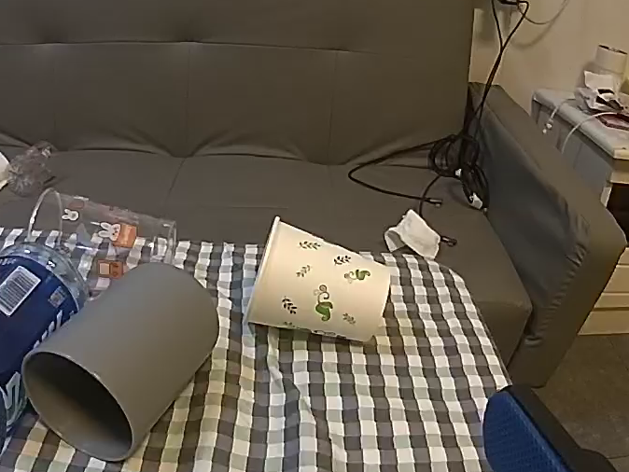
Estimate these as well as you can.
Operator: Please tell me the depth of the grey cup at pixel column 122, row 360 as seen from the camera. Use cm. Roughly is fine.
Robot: 26
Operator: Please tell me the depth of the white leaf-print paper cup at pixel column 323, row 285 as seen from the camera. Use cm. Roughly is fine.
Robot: 35
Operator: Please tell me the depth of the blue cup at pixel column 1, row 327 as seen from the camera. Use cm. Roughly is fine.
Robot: 28
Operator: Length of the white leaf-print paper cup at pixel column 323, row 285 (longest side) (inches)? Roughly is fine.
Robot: 3
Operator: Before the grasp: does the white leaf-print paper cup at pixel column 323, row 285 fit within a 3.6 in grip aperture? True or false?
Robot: True.
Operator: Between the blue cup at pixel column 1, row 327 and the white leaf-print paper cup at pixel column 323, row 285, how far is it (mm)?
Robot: 188
